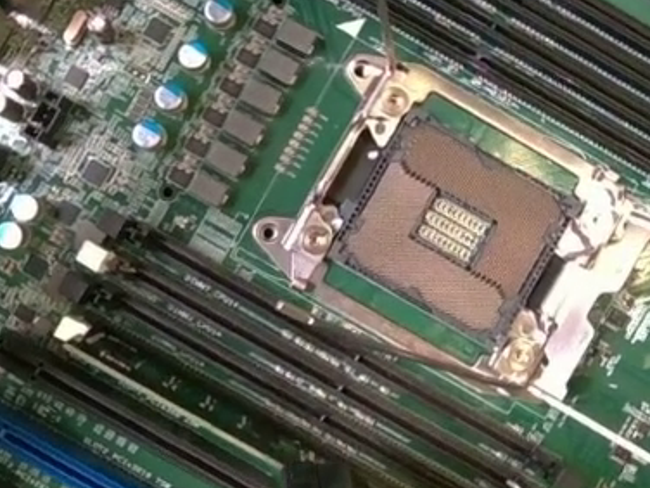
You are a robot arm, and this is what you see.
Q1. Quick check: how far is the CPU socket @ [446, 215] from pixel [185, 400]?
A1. 3.8 in

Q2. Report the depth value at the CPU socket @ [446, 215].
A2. 8.3 in

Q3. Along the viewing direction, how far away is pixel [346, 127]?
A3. 8.1 in

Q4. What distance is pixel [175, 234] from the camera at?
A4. 7.9 in

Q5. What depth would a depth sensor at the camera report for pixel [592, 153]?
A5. 8.4 in

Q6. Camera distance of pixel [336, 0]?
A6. 8.1 in

